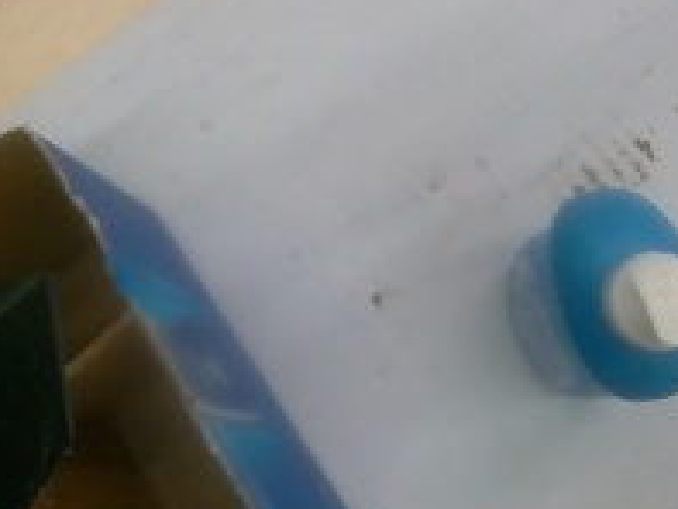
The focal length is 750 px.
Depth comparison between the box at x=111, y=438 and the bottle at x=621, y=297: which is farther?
The box is the farther one.

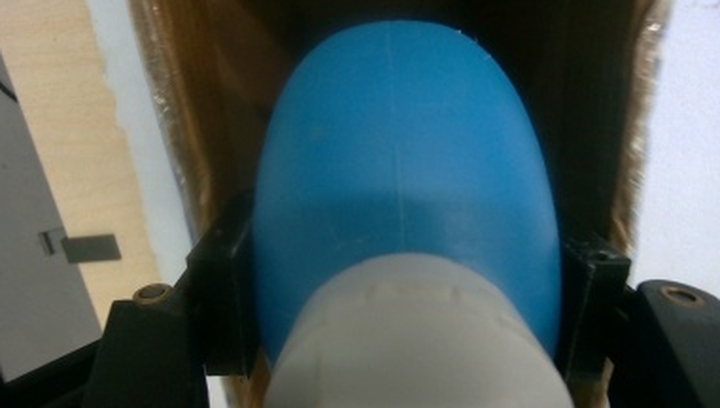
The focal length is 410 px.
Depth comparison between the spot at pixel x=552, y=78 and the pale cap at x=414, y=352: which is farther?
The spot at pixel x=552, y=78 is the farther one.

